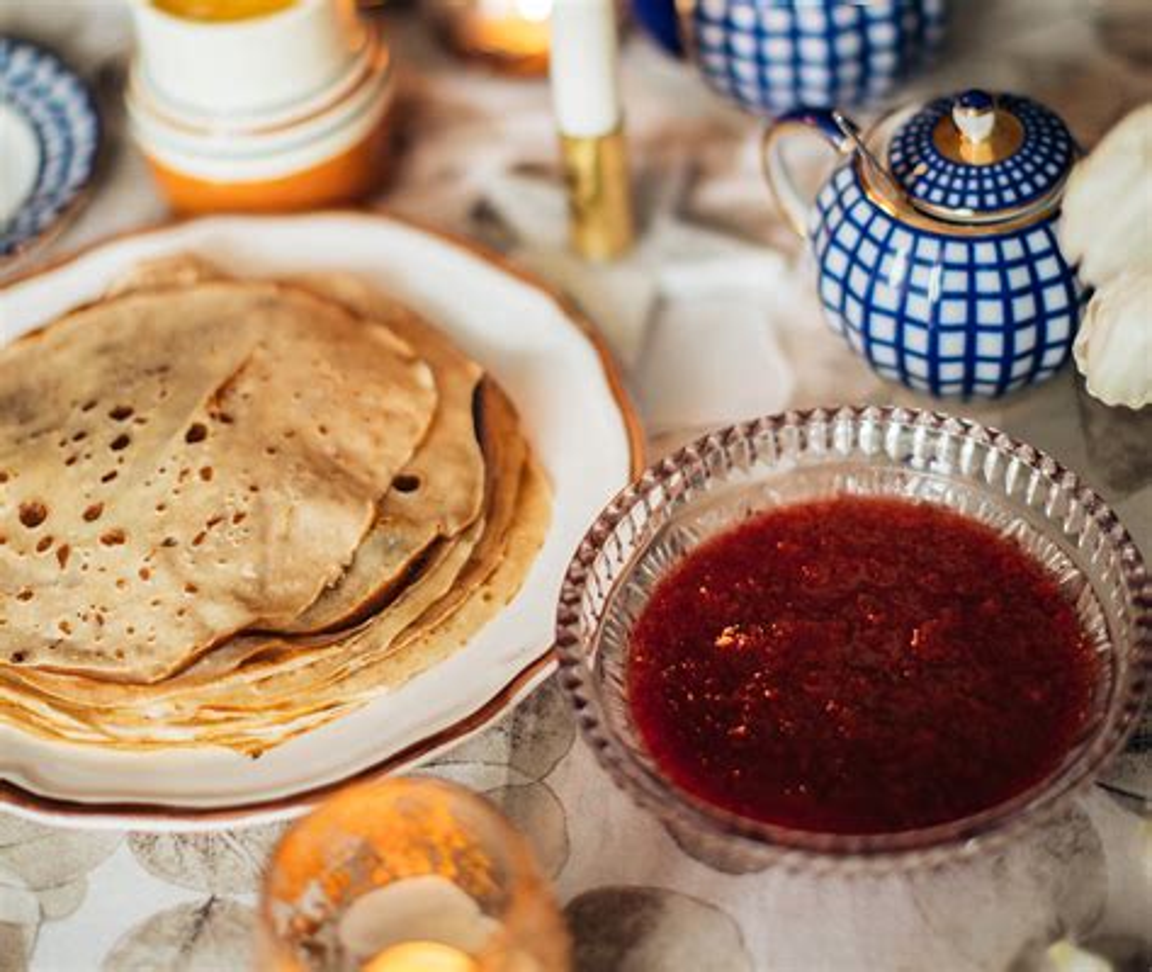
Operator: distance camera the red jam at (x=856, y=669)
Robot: 70.3 centimeters.
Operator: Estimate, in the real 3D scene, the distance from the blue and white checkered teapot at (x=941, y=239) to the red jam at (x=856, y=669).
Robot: 15.4 centimeters.
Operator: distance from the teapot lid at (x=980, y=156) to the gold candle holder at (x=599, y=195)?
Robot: 18.2 centimeters.
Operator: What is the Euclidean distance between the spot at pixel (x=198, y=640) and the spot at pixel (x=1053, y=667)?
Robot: 26.4 centimeters.
